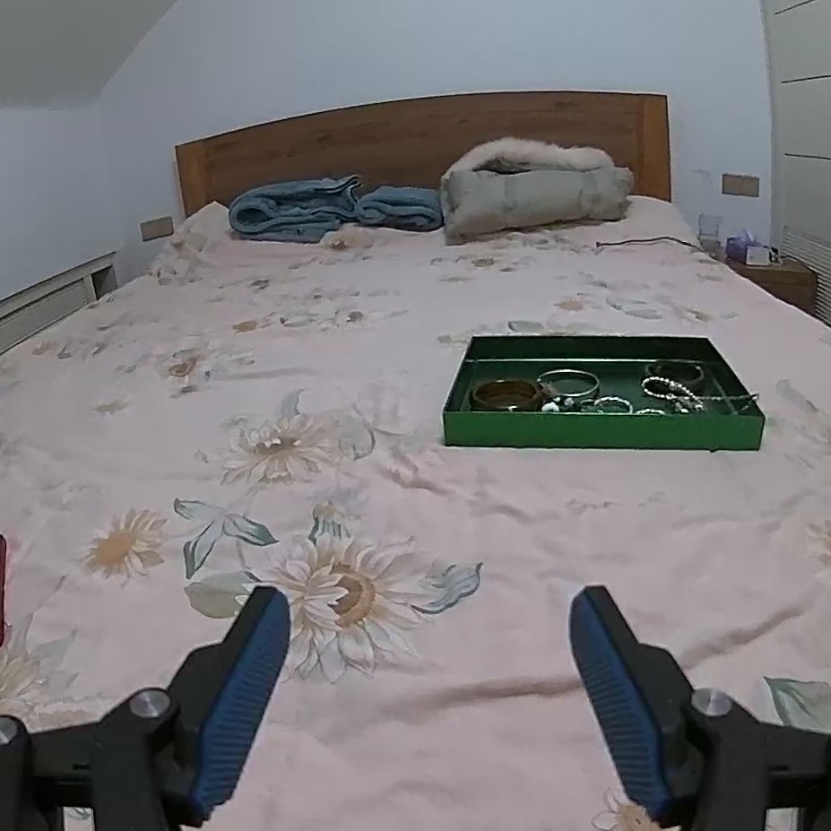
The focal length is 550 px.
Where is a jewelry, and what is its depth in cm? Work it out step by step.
Position in the image: (506, 392)
Endpoints: (470, 395), (542, 395)
Span in pixels = 542 − 470 = 72 px
True span ≈ 7.8 cm
Distance = focal length × true span / span in pixels = 550 × 7.8 / 72 = 59.6 cm
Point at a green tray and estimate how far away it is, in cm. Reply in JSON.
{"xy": [734, 424], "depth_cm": 44.2}
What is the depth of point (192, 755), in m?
0.07
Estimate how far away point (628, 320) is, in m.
0.79
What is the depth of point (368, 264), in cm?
133.7
